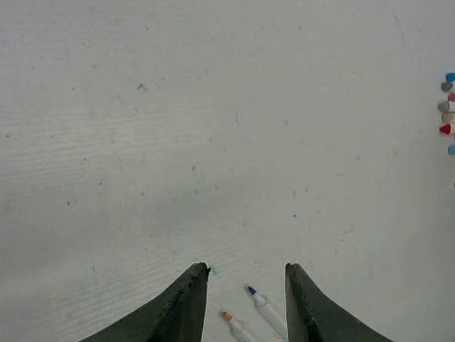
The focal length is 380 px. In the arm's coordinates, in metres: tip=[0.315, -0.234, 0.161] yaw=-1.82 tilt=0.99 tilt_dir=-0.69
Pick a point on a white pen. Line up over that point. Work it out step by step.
White pen: at (264, 307)
Going straight down, the gripper lands at: (144, 243)
Error right in the picture ~ 0.104 m
Error up in the picture ~ -0.061 m
Picture right, in the arm's axes = (cos(yaw), sin(yaw)) = (cos(-1.82), sin(-1.82)) = (-0.247, -0.969)
Picture up, in the arm's axes = (-sin(yaw), cos(yaw)) = (0.969, -0.247)
Move = error right * picture right + error up * picture up = 0.104 * (-0.247, -0.969) + (-0.061) * (0.969, -0.247) = (-0.085, -0.086) m
Goal = tip + move = (0.315, -0.234) + (-0.085, -0.086) = (0.230, -0.320) m
Distance to move = sqrt((-0.085)**2 + (-0.086)**2) = 0.121 m
Already lined up (within 0.02 m)? 0.121 >= 0.02, so no
